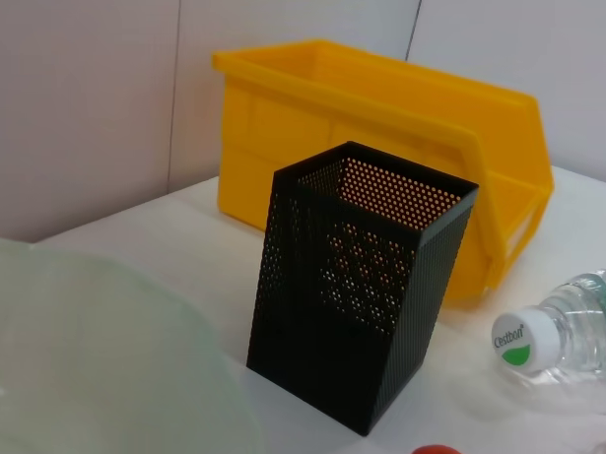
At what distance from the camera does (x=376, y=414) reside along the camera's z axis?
27.9 cm

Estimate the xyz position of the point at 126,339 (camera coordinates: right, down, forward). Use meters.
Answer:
(-0.074, 0.047, 0.251)

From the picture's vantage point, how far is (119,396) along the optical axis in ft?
0.803

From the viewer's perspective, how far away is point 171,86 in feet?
1.456

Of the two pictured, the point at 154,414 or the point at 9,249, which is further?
the point at 9,249

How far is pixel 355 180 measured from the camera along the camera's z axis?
0.315 metres

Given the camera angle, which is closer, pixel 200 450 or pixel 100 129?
pixel 200 450

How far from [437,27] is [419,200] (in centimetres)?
49.8

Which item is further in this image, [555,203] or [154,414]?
[555,203]

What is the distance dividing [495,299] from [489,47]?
0.405 m

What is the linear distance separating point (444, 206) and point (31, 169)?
0.251 m

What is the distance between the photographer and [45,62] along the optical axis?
0.354 m

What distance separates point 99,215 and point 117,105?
8.0 centimetres

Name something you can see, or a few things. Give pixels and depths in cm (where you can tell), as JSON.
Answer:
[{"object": "pen holder", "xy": [358, 289], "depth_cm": 25.3}, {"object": "plate", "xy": [88, 377], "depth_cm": 25.3}, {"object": "yellow bin", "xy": [382, 101]}]

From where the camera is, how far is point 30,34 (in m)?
0.340

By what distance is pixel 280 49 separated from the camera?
45.2 cm

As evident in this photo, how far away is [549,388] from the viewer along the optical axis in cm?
33.2

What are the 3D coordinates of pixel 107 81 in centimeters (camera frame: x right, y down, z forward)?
(-12.8, -9.5, 39.5)
